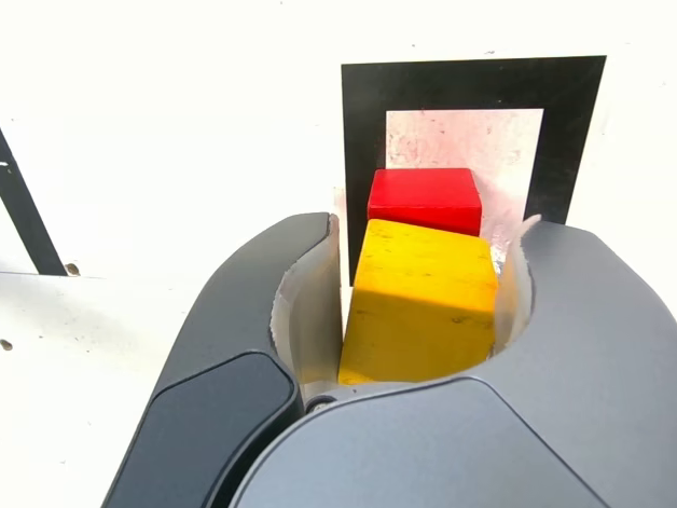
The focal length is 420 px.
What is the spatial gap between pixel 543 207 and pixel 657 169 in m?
0.043

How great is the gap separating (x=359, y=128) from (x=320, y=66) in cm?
2.9

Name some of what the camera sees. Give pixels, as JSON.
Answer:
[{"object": "yellow cube", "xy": [419, 304]}]

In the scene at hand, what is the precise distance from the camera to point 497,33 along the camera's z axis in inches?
6.04

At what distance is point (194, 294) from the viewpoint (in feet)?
0.784

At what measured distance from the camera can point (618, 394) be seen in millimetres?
59

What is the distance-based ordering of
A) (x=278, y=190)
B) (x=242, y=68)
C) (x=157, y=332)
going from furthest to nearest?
1. (x=157, y=332)
2. (x=278, y=190)
3. (x=242, y=68)

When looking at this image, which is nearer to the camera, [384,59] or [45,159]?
[384,59]

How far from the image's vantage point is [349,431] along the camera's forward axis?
2.21 inches

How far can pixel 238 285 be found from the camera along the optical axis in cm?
8.9

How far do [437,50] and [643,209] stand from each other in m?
0.110

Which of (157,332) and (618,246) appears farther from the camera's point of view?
(157,332)

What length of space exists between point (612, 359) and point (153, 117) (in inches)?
7.64

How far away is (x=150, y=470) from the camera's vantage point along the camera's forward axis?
0.191 ft

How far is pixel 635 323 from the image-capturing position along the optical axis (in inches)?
2.75

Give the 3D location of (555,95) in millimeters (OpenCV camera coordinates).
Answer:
(83, -61, 160)

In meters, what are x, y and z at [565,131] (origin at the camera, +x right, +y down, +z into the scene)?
(0.090, -0.049, 0.166)

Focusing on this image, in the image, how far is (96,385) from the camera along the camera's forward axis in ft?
0.972
